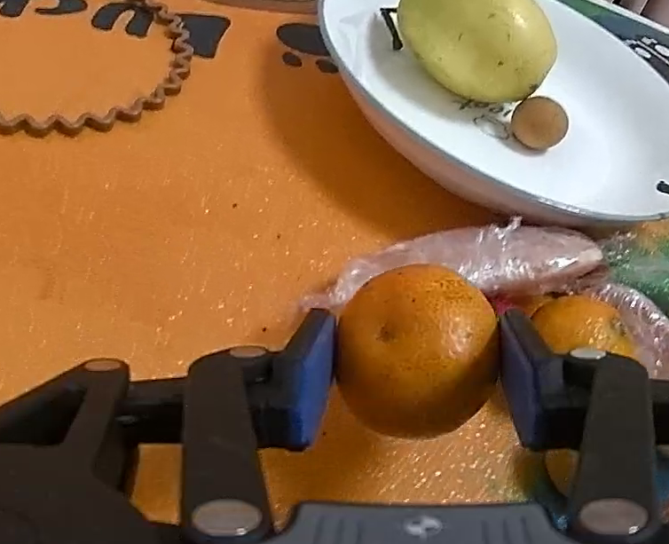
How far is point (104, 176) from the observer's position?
230 millimetres

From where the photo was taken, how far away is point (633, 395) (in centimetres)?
8.7

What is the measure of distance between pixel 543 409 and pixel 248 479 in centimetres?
5.1

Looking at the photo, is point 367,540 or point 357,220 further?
point 357,220

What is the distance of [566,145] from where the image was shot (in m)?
0.32

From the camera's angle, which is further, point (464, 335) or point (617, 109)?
point (617, 109)

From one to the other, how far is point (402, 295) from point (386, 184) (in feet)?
0.46

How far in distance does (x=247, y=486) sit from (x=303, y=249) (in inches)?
6.55

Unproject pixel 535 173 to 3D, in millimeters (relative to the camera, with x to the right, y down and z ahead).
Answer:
(92, -44, 292)

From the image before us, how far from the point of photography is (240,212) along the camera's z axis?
23.8 cm

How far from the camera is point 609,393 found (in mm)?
89

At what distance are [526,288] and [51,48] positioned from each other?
0.22m

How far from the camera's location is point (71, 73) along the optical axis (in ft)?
0.85

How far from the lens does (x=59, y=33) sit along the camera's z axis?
0.896 feet

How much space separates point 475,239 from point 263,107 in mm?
117

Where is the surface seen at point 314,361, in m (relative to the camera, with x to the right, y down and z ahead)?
(-0.004, 0.016, 0.120)

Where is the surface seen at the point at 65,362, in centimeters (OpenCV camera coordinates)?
(-7.9, 2.8, 18.1)

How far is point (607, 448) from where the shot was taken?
7.5cm

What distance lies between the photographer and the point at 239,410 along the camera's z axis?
0.292 ft

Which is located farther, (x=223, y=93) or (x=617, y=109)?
(x=617, y=109)

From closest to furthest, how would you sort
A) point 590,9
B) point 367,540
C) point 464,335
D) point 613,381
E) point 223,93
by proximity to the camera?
point 367,540
point 613,381
point 464,335
point 223,93
point 590,9

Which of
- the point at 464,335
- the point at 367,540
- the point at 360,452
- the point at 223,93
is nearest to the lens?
the point at 367,540
